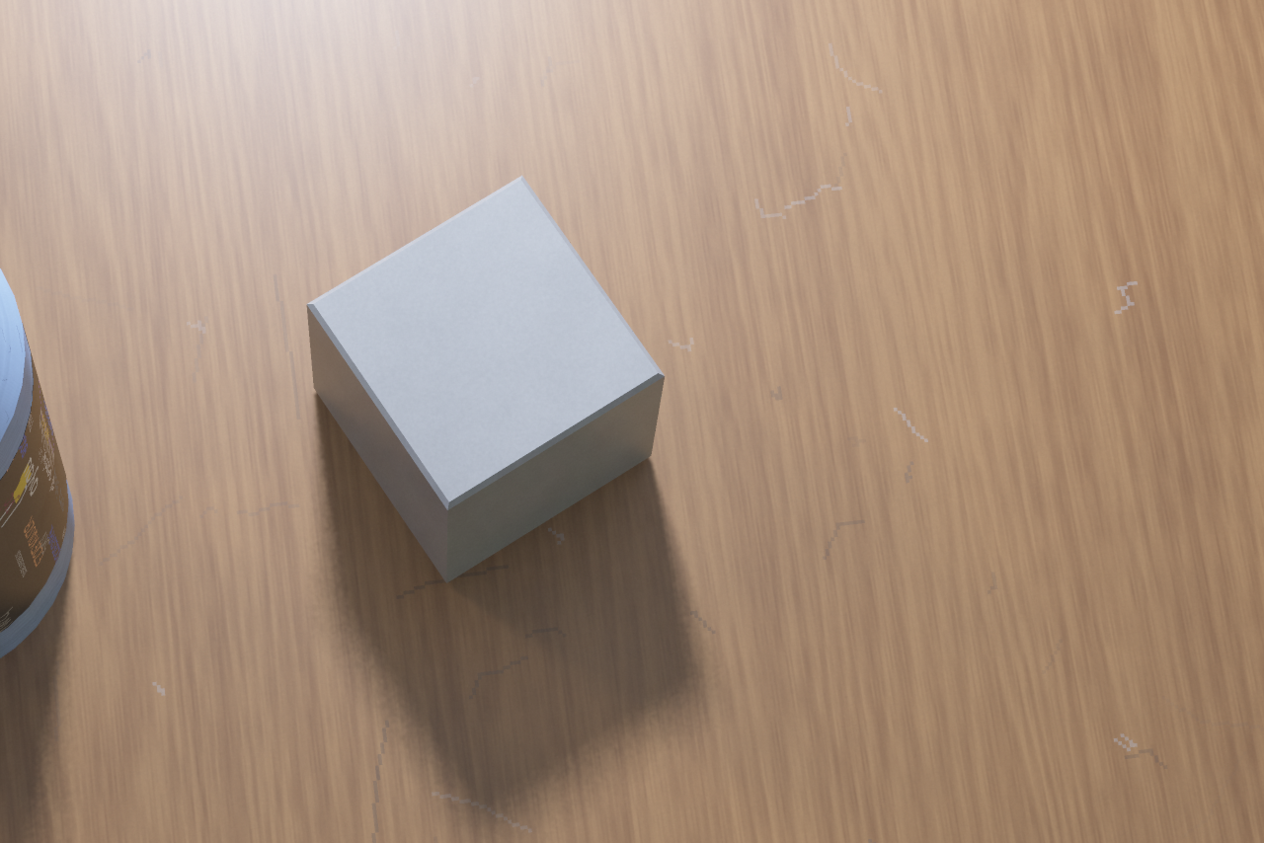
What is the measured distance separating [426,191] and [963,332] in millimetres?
117

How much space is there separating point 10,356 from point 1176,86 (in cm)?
27.6

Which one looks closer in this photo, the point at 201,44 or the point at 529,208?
the point at 529,208

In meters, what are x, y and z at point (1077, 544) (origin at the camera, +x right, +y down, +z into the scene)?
(0.092, 0.025, 0.785)

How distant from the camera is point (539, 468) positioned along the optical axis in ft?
2.44

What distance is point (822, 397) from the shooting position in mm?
793

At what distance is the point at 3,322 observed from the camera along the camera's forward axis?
0.68 metres

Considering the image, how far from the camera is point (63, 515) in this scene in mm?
753

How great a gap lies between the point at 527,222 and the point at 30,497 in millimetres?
112

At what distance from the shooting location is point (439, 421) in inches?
28.87

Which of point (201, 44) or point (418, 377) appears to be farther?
point (201, 44)

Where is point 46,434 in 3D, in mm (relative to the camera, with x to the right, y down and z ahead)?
(-111, 3, 718)

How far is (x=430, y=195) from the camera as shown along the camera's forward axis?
803 millimetres

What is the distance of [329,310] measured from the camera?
0.74 m

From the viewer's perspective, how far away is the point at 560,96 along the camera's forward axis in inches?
31.98

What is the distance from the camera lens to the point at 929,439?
2.595ft

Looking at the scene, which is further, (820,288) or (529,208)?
(820,288)

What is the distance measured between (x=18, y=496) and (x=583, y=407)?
110 mm

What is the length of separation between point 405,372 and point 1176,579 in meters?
0.17

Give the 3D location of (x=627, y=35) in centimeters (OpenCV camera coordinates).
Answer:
(-0.1, -8.3, 81.8)

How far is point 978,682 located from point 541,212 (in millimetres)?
132
